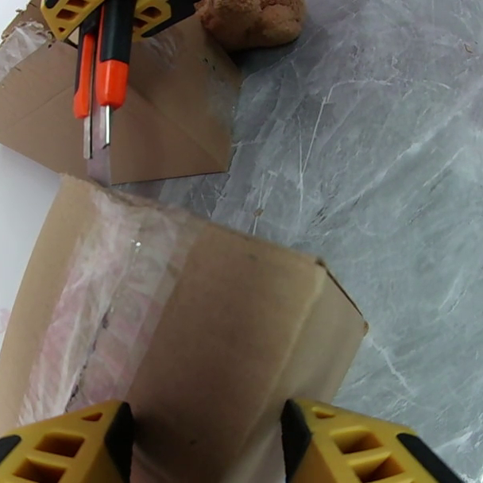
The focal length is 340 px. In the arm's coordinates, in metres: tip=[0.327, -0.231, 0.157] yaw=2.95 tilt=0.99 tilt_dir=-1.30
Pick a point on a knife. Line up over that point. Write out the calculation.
Knife: pixel (110, 71)
Going straight down, the gripper lands at: (332, 384)
Offset right in the picture ≈ -0.031 m
Offset up in the picture ≈ 0.126 m
Picture right, in the arm's axes = (cos(yaw), sin(yaw)) = (cos(2.95), sin(2.95)) = (-0.982, 0.190)
Picture up, in the arm's axes = (-sin(yaw), cos(yaw)) = (-0.190, -0.982)
Move = offset right × picture right + offset up × picture up = -0.031 × (-0.982, 0.190) + 0.126 × (-0.190, -0.982) = (0.007, -0.130) m
Target = tip + move = (0.327, -0.231) + (0.007, -0.130) = (0.334, -0.361) m
Length of the move = √(0.007² + (-0.130)²) = 0.130 m
Already lined up (within 0.02 m)? 0.130 ≥ 0.02, so no
